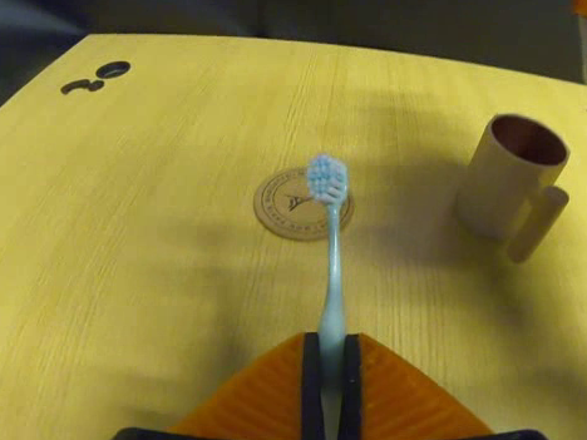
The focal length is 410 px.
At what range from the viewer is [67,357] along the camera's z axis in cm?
24.9

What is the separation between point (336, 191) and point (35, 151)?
0.407 metres

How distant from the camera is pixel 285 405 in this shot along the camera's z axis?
0.094 metres

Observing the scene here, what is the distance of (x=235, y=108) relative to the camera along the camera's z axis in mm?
473

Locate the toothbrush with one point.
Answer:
(330, 256)

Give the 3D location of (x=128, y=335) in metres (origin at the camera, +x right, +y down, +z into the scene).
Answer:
(-0.122, 0.100, 0.270)

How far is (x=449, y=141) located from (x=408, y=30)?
9.64 inches

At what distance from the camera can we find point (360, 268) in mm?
318

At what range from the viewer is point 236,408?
9.3 cm

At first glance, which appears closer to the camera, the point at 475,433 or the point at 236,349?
the point at 475,433

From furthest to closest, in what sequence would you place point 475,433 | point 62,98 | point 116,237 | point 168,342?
point 62,98 → point 116,237 → point 168,342 → point 475,433

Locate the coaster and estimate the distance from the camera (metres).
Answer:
[289, 206], 0.363 metres

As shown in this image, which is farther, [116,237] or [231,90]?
[231,90]

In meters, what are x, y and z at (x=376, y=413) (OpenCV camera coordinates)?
(0.019, 0.056, 0.089)

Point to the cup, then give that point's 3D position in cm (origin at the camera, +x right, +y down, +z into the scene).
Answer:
(511, 176), at (17.1, -3.5, 28.2)

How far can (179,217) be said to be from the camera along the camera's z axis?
0.351 metres

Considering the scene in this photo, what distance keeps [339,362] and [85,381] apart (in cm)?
21.5

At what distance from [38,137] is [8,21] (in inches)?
12.85

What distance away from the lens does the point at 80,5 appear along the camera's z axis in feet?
1.701

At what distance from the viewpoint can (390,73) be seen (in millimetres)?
559
